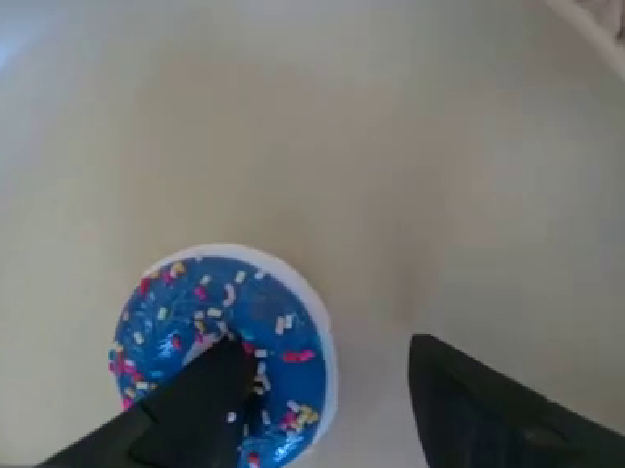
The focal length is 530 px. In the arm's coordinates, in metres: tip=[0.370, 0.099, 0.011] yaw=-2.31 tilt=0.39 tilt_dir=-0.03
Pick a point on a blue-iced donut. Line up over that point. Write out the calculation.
Blue-iced donut: at (212, 294)
Spot straight below the gripper: (341, 364)
Offset right in the picture ≈ -0.024 m
Offset up in the picture ≈ 0.015 m
Picture right, in the arm's axes = (cos(yaw), sin(yaw)) = (cos(-2.31), sin(-2.31)) = (-0.674, -0.739)
Picture up, in the arm's axes = (-sin(yaw), cos(yaw)) = (0.739, -0.674)
Move = offset right · picture right + offset up · picture up = -0.024 · (-0.674, -0.739) + 0.015 · (0.739, -0.674) = (0.027, 0.008) m
Goal = tip + move = (0.370, 0.099) + (0.027, 0.008) = (0.397, 0.107) m
Distance to move = √(0.027² + 0.008²) = 0.028 m
Lined up before the move (within 0.02 m)? 0.028 ≥ 0.02, so no
